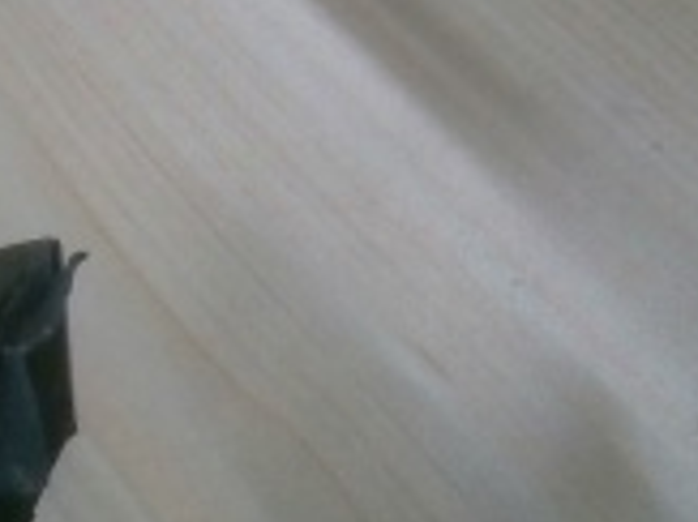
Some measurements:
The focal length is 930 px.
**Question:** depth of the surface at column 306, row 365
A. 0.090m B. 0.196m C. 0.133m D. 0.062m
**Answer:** C.

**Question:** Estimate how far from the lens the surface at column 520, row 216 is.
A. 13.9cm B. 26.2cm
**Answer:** A.

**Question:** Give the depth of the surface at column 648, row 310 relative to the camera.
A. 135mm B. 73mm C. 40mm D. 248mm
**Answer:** A.

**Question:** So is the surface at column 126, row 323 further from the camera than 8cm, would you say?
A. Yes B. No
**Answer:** A.

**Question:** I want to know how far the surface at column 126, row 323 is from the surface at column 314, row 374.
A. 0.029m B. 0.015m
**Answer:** A.

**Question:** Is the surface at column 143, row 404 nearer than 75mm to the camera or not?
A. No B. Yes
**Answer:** A.

